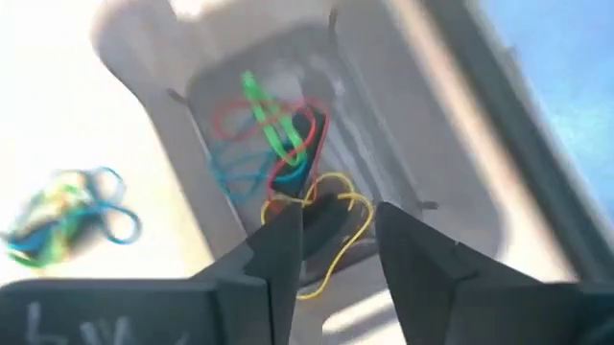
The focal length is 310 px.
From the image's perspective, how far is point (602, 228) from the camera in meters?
0.196

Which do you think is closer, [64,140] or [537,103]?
[537,103]

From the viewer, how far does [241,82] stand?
225 millimetres

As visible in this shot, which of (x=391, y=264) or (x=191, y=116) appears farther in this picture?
(x=191, y=116)

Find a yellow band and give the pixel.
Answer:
[369,207]

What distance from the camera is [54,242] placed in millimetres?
223

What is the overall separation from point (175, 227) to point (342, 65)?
167 mm

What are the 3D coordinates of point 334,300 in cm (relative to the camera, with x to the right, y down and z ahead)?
(2.0, 8.8, 21.4)

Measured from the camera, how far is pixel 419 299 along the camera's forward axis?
7.4cm

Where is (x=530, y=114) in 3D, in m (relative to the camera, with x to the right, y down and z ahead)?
(0.151, -0.039, 0.207)

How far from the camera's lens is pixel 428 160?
0.214 meters

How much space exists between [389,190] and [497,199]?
0.075 metres

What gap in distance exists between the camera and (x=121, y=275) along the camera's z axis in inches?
8.82

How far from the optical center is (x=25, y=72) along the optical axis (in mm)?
239

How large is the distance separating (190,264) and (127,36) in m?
0.179

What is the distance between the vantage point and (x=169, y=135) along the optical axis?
229 millimetres

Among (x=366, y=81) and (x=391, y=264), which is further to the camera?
(x=366, y=81)

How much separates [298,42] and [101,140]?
0.164m
